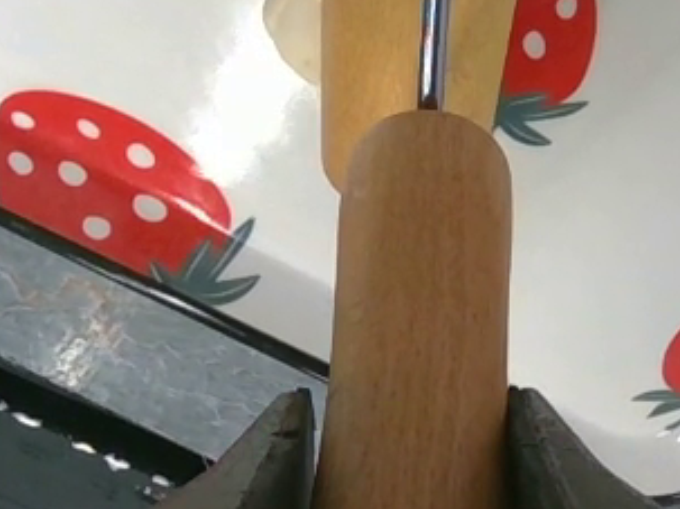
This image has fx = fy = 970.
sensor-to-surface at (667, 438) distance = 12.7 in
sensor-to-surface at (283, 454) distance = 4.6 in
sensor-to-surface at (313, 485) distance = 5.0 in
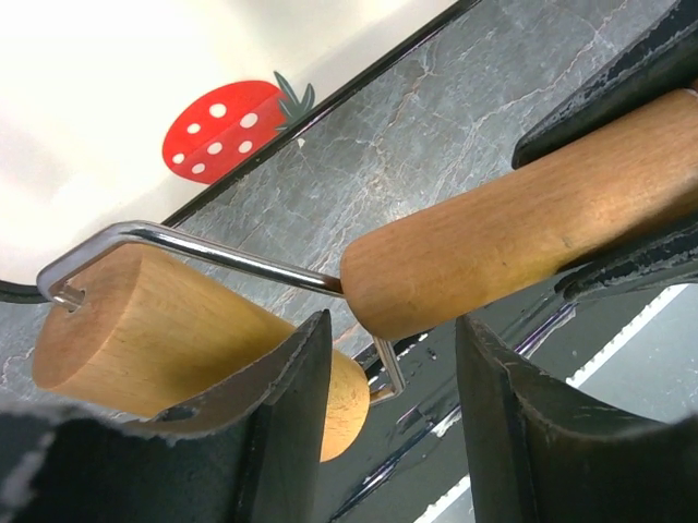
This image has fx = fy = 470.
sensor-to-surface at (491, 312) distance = 12.4 in
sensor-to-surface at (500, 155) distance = 11.5 in
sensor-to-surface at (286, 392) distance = 3.6 in
